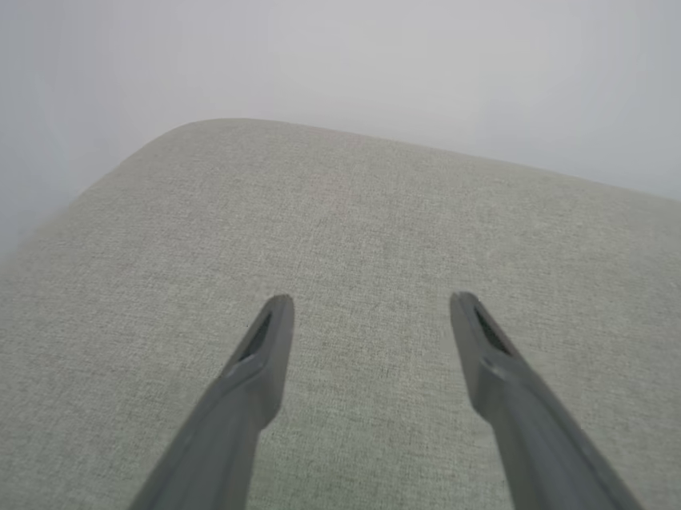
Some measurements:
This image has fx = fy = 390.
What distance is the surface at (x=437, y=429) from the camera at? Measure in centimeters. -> 18.1 cm
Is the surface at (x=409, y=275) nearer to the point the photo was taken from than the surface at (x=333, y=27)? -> Yes
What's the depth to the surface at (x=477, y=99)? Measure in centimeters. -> 49.8 cm
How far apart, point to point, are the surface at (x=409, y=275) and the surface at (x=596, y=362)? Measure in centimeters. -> 11.6 cm
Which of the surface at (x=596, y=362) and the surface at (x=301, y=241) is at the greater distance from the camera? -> The surface at (x=301, y=241)
